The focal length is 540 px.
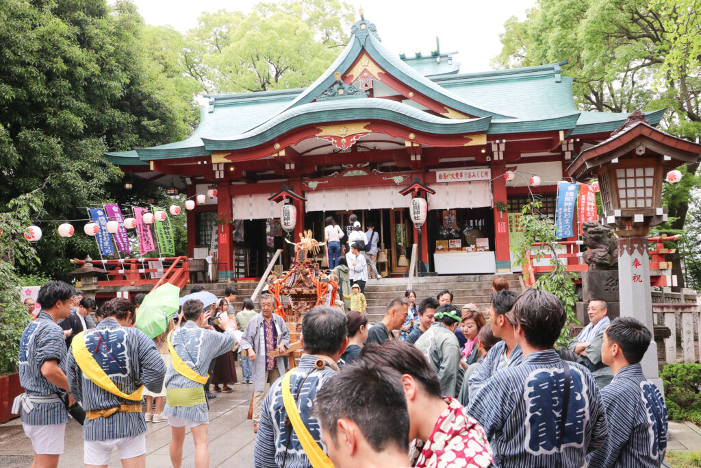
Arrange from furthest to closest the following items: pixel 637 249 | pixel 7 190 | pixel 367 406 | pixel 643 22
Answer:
1. pixel 643 22
2. pixel 7 190
3. pixel 637 249
4. pixel 367 406

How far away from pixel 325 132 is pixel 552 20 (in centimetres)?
1158

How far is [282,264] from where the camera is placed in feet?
59.9

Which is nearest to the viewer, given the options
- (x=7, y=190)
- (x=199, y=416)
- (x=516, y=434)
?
(x=516, y=434)

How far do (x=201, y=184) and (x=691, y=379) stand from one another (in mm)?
15144

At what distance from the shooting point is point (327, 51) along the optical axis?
29.4m

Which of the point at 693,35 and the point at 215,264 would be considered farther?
the point at 215,264

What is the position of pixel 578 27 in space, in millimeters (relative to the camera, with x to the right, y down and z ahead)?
(8222, -7468, 19359)

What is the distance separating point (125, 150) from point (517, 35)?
63.7 ft

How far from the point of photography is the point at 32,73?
14.4m

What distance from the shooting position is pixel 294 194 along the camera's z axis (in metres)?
15.9

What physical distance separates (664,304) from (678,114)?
11.8 metres

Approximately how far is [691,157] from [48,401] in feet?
21.8

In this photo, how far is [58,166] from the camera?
1512 cm

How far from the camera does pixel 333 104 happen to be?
585 inches

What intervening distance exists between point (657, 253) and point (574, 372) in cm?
1015

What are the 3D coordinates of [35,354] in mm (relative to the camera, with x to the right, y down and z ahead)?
(-2500, 955, 4250)

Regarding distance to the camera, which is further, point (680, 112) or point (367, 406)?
point (680, 112)

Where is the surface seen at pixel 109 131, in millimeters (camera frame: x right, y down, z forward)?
(-8604, -3661, 19109)

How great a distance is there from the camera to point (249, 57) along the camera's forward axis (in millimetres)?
28516

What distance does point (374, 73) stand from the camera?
54.1 feet

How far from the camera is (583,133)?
14844 mm

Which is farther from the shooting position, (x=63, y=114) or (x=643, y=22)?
(x=643, y=22)
